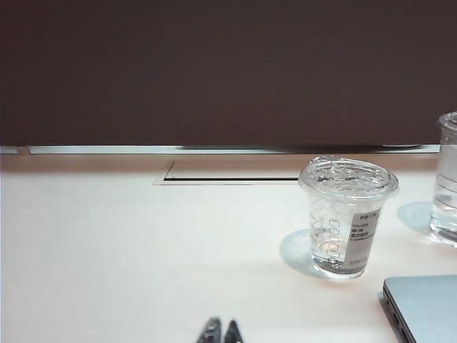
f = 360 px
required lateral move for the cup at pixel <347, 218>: right
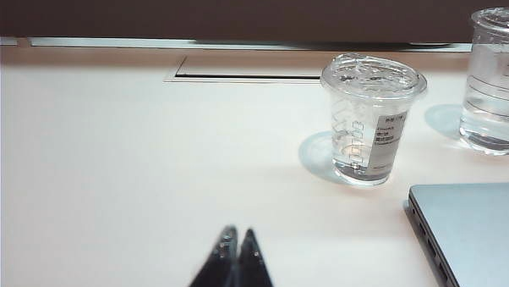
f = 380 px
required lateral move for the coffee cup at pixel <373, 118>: right
